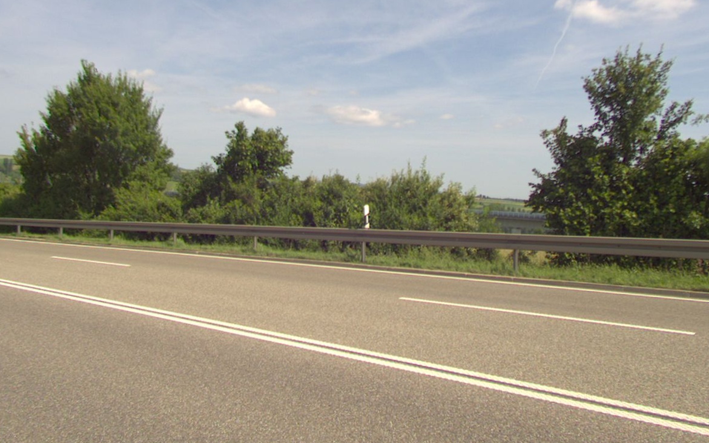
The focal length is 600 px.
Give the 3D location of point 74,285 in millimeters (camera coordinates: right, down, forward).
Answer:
(-5242, 1170, 11180)

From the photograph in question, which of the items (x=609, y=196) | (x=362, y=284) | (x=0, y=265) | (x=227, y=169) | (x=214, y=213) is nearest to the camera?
(x=362, y=284)

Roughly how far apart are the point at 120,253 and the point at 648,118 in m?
15.7

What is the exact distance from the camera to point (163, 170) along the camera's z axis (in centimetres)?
3092

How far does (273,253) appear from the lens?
56.6 ft

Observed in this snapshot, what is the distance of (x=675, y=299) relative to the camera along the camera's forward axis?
9.57 meters

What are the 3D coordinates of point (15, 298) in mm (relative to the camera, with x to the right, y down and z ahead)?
(-5422, 1194, 9533)

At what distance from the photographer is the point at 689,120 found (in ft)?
45.1

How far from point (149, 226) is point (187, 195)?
12.7 ft

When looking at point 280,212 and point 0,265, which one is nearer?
point 0,265

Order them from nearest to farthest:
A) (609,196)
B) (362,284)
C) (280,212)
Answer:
1. (362,284)
2. (609,196)
3. (280,212)

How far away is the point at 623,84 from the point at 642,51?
2.56ft

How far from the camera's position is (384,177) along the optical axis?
18.7 metres

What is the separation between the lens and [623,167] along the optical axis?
13791mm

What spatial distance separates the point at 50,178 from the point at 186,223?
1441 centimetres

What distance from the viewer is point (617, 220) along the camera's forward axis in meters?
13.4

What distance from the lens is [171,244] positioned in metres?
19.9

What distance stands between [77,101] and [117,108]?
2.28 m

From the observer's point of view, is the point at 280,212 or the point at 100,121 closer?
the point at 280,212

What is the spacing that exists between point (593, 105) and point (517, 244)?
14.0ft

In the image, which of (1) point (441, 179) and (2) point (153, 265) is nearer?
(2) point (153, 265)

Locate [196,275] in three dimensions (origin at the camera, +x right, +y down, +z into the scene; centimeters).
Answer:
(-339, 111, 1288)

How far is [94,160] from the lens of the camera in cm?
2837
